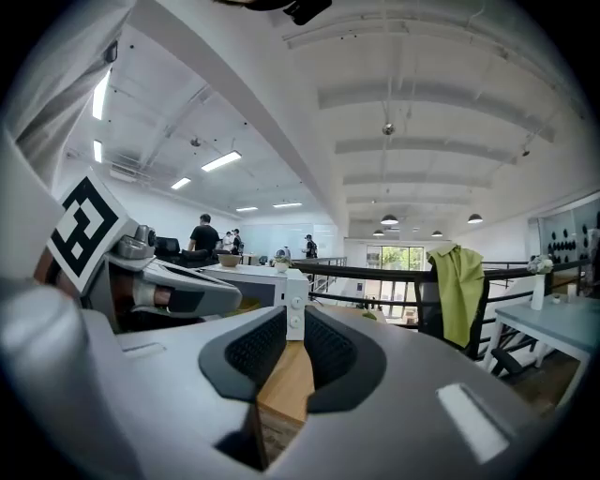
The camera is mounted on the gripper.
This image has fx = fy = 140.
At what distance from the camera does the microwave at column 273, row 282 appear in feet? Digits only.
1.7
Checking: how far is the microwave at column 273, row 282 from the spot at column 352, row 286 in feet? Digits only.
24.1
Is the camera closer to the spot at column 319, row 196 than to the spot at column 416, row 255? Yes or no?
Yes
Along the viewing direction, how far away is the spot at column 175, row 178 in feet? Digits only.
14.2
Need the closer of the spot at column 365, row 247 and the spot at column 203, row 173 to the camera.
spot at column 203, row 173
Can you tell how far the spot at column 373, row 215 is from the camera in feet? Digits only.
19.5
